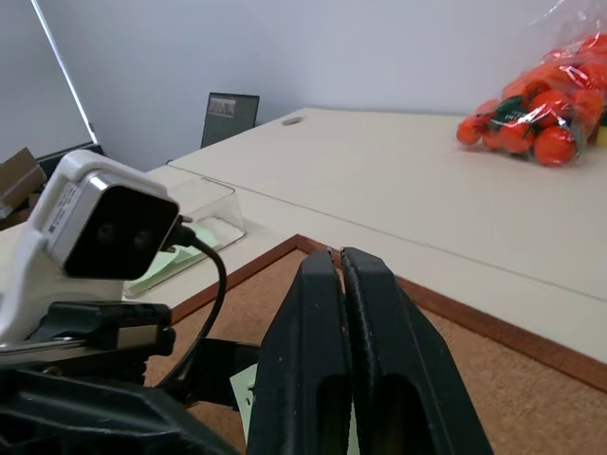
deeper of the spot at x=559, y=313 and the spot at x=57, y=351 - The spot at x=559, y=313
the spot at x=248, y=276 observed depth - 0.320 metres
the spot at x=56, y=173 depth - 0.145 metres
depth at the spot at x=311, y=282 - 0.074 metres
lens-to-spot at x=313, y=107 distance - 0.896 metres
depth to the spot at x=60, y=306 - 0.142 metres
